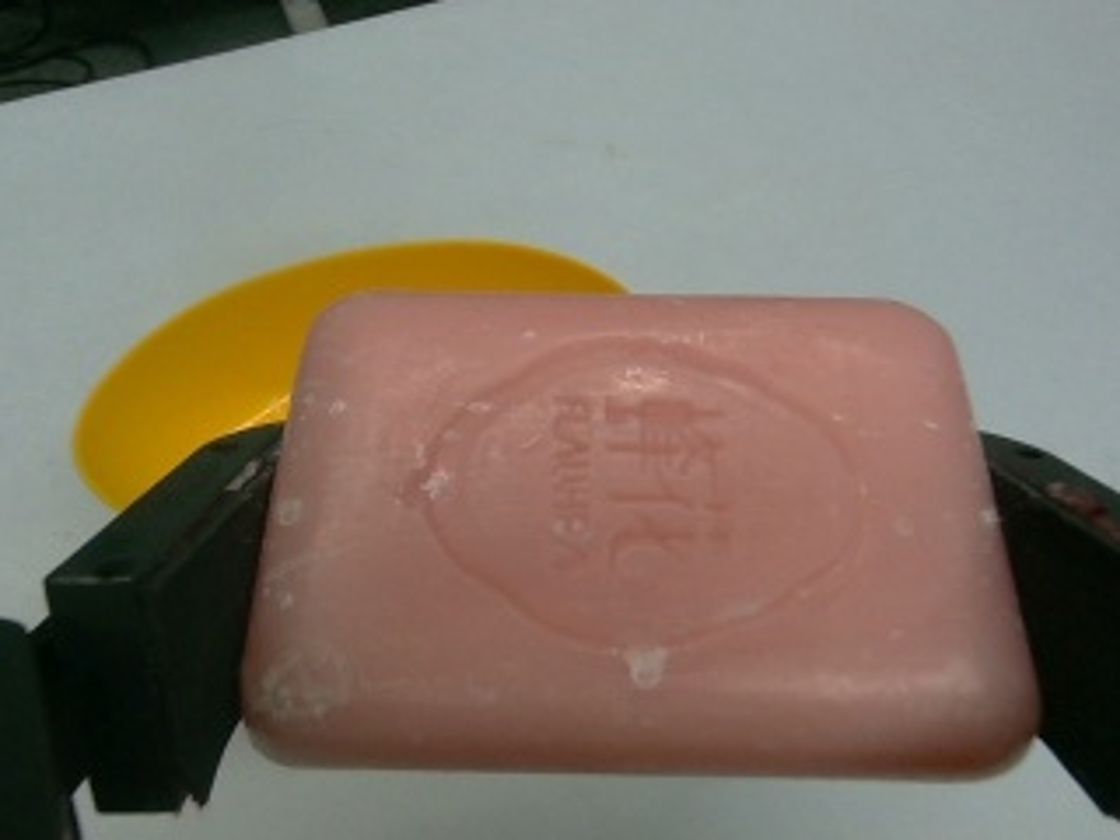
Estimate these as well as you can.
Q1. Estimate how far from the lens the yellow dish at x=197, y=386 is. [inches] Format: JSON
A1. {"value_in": 7.2}

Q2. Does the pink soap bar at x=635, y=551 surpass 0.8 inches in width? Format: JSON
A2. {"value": true}

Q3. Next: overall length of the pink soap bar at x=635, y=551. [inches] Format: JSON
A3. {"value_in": 2.9}

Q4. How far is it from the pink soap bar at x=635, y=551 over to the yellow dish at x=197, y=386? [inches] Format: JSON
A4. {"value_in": 5.7}

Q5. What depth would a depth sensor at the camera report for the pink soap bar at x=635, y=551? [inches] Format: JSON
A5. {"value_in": 2.9}

